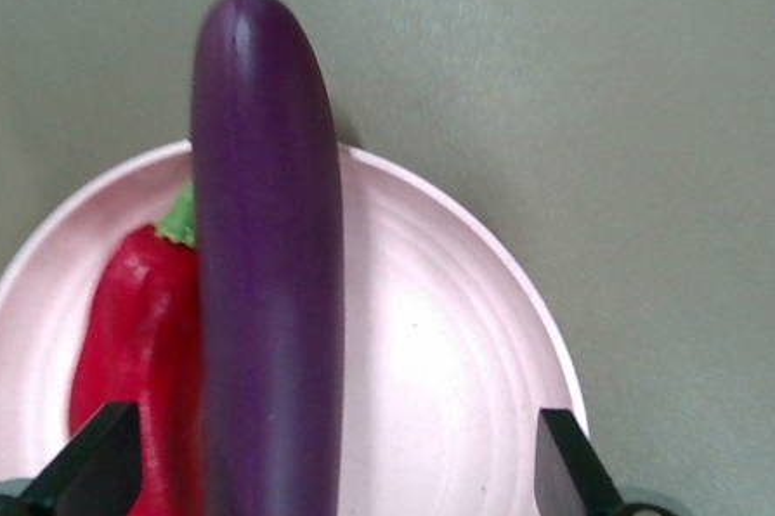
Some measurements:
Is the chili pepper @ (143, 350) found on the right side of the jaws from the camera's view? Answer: no
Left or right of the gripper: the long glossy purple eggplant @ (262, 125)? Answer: left
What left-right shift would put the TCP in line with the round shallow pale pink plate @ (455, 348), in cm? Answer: 3 centimetres to the right
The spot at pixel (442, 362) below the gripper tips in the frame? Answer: no
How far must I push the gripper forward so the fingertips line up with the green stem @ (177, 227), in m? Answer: 0.03 metres
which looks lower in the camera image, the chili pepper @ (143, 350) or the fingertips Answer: the fingertips
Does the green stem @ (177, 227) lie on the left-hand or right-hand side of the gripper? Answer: left
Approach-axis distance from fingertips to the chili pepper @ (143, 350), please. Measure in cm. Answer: 2 centimetres
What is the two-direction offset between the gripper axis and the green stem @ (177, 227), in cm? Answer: 5 centimetres to the left / 5 centimetres up
